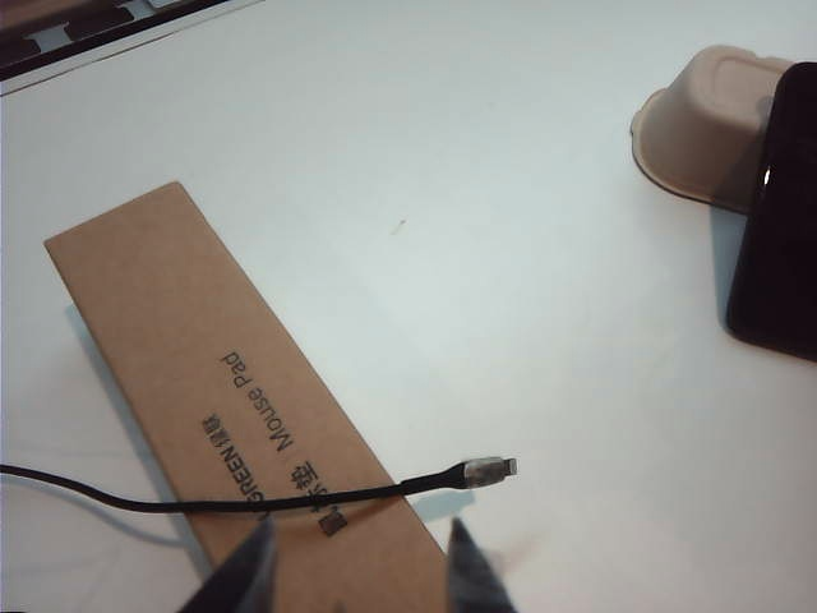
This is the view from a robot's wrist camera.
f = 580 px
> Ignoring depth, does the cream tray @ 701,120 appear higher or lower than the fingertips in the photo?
higher
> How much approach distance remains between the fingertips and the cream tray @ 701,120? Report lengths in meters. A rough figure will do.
0.31
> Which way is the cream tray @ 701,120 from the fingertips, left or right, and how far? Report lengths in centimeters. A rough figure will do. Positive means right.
+18
